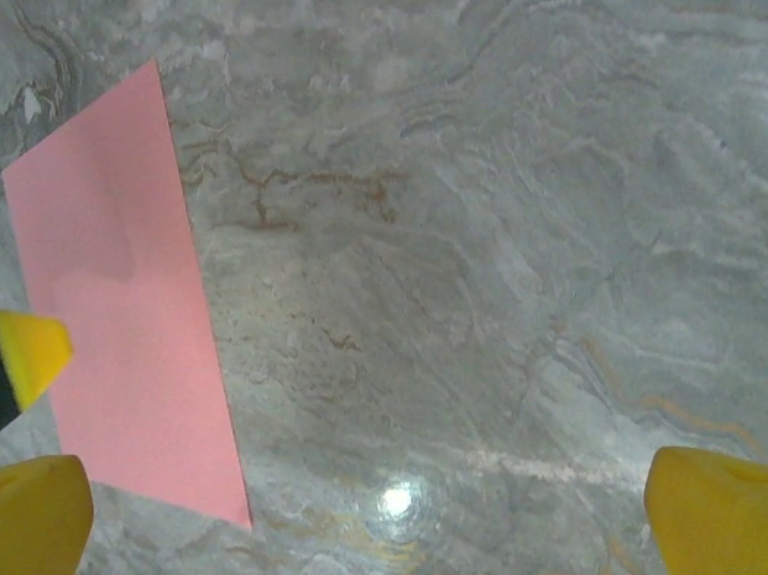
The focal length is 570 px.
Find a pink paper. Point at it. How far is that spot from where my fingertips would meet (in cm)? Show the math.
Where the fingertips would meet: at (369, 478), depth: about 9.3 cm
Pink paper: at (95, 202), depth: about 27.2 cm
Forward = object depth - fingertip depth = 27.2 - 9.3 = 17.9 cm
Right of the fingertips: about -12.9 cm
Down from the fingertips: about -6.4 cm
Total distance = sqrt(forward^2 + right^2 + down^2) = sqrt(17.9^2 + (-12.9)^2 + (-6.4)^2) = 23.0 cm
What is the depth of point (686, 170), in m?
0.110
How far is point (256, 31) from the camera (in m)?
0.183
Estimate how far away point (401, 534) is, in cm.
17.5
